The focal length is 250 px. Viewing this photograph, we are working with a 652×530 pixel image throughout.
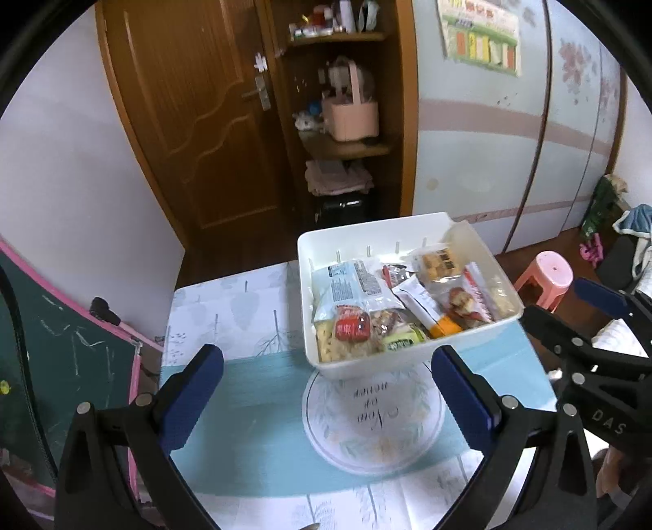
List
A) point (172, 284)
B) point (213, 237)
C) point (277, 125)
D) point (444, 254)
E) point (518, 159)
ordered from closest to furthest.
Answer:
point (444, 254) → point (518, 159) → point (277, 125) → point (172, 284) → point (213, 237)

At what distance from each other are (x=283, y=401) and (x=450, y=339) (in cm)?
24.3

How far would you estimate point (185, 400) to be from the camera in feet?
0.23

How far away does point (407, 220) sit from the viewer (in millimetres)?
431

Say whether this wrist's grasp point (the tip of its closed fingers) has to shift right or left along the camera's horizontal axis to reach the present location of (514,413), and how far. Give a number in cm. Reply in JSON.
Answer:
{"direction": "right", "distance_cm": 6.2}

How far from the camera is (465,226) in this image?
0.41 m

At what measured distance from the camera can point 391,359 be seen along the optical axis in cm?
29.3

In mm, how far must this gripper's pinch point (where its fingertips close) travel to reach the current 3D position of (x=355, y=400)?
238

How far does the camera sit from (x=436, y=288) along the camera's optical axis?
0.39 metres

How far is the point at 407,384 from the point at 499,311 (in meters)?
0.17

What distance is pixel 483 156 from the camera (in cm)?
77.3

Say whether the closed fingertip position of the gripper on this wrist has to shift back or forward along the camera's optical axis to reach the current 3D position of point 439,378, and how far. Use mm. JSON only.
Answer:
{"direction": "back", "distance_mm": 33}

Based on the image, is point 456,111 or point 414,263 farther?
point 456,111

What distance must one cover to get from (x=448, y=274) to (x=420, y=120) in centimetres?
57.4

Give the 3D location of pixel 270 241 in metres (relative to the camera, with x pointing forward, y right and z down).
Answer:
(1.595, -0.349, -0.228)

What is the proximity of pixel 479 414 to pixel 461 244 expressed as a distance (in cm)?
43.1

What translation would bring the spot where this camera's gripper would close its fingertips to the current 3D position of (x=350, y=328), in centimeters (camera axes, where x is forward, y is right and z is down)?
(18.2, 3.4, 3.1)

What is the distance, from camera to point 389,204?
97.2 centimetres

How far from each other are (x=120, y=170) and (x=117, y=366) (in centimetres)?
101.1

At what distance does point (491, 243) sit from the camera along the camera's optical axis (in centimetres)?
118.6

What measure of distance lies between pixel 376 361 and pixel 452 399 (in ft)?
0.69

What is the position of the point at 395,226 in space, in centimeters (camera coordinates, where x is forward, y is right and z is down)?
(43.7, 12.9, -9.0)

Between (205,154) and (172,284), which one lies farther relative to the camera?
(172,284)

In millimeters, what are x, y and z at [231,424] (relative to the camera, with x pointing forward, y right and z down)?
(308, -138, 221)

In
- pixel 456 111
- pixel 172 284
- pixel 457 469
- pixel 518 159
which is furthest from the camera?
pixel 172 284

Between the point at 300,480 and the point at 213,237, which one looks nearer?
the point at 300,480

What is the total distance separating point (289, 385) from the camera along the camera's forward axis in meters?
0.34
